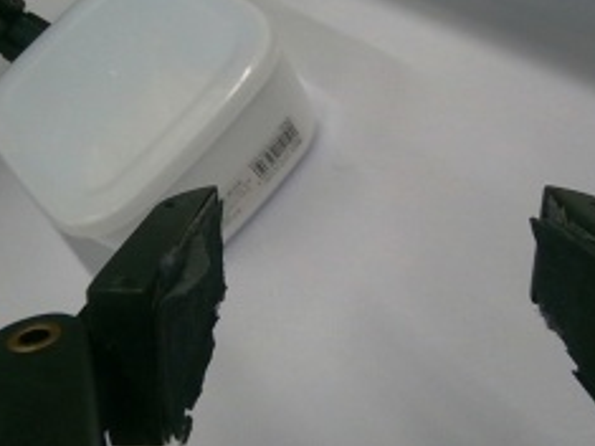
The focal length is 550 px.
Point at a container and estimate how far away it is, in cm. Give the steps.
Pixel: (150, 107)
Edge pixels: (52, 219), (260, 11)
Apparent span = sqrt((260 - 52)^2 + (219 - 11)^2) = 294 px
True span ≈ 10.8 cm
Distance from the camera = focal length * true span / apparent span = 550 * 10.8 / 294 = 20.2 cm
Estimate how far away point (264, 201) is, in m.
0.248
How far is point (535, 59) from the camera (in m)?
0.238
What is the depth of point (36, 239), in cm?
28.7
